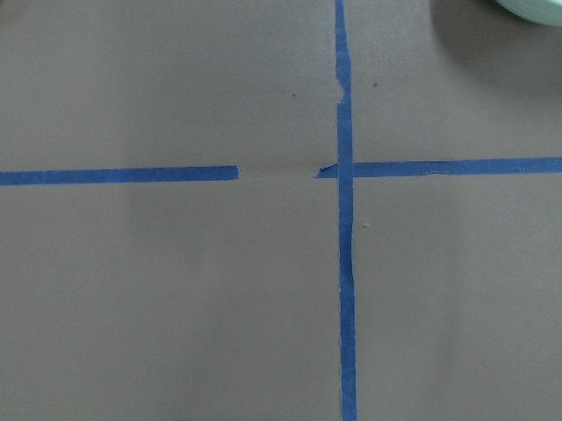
Distance of the spot at (x=325, y=197) relative to the spot at (x=489, y=115)?
A) 443 millimetres
B) 121 millimetres
C) 231 millimetres
B) 121 millimetres
How far is the spot at (x=255, y=264) from where the picture was taken?
A) 1064 millimetres
B) 540 millimetres
C) 274 millimetres
D) 2097 millimetres
C) 274 millimetres
Give me the range from the camera to the spot at (x=489, y=115).
A) 61 millimetres
B) 268 millimetres
C) 559 millimetres
D) 128 millimetres
B) 268 millimetres
What is the distance between the camera and the spot at (x=406, y=296)?
A) 122 millimetres
B) 266 millimetres
B) 266 millimetres
If I'm looking through this camera, how far away is the spot at (x=269, y=193)?
A) 275 millimetres
B) 154 millimetres
A) 275 millimetres
Distance from the spot at (x=269, y=193) to the spot at (x=406, y=296)?
A) 232 millimetres
B) 113 millimetres
B) 113 millimetres
the depth at the spot at (x=237, y=88)?
A) 608 millimetres
B) 279 millimetres
C) 2879 millimetres
D) 1323 millimetres
B) 279 millimetres
